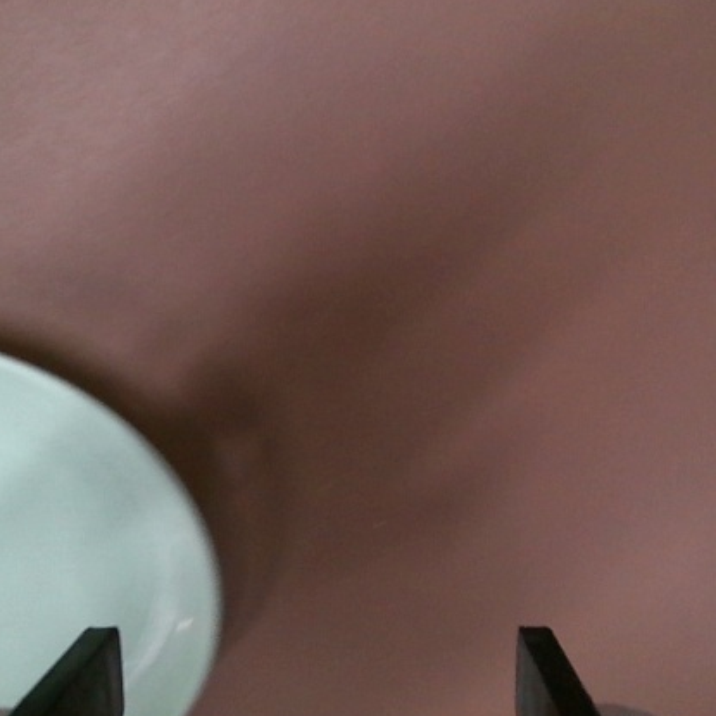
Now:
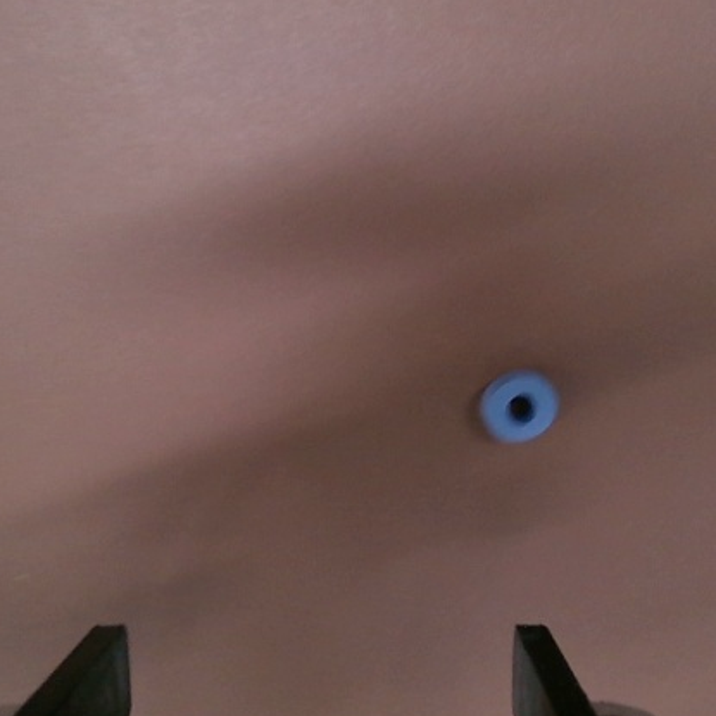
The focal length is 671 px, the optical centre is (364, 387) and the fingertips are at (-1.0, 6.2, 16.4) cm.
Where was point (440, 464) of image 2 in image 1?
[712, 274]
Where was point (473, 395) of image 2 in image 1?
out of view
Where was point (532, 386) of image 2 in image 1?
out of view
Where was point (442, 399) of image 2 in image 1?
[700, 210]
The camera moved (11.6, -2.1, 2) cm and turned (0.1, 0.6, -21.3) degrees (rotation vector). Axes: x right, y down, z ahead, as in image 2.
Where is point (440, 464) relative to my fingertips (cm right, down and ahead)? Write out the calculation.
Same point in image 1: (712, 274)
Lens distortion: small
Without the rotation = (712, 274) rotated by (-0.1, -0.6, 21.3) degrees = (720, 408)
Shift in x = 720 - 440 = 280 px
Pixels from centre = 720 - 364 = 356 px
Depth = (focal length × move right - pixels from centre × move ahead) / shift = (671 × 11.6 - 356 × 2) / 280 = (7783.6 - 712) / 280 = 7071.6 / 280 = 25.3 cm
Right of the camera = (x - centre x) × depth / focal length = (440 - 364) × 25.3 / 671 = 2.9 cm
Down from the camera = (y - centre y) × depth / focal length = (464 - 387) × 25.3 / 671 = 2.9 cm
Offset = (right, down, depth) - fingertips = (2.9, 2.9, 25.3) - (-1.0, 6.2, 16.4) = (3.9, -3.3, 8.9) cm
Between the fingers? no
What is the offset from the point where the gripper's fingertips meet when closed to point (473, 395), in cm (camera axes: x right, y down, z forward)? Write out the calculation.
Same point in image 1: out of view, so can't triangulate
Estimated depth ≈ 23.7 cm
Right of the camera = (x - centre x) × depth / focal length = (473 - 364) × 23.7 / 671 = 3.8 cm
Down from the camera = (y - centre y) × depth / focal length = (395 - 387) × 23.7 / 671 = 0.3 cm
Offset = (right, down, depth) - fingertips = (3.8, 0.3, 23.7) - (-1.0, 6.2, 16.4) = (4.8, -5.9, 7.3) cm
Between the fingers? no
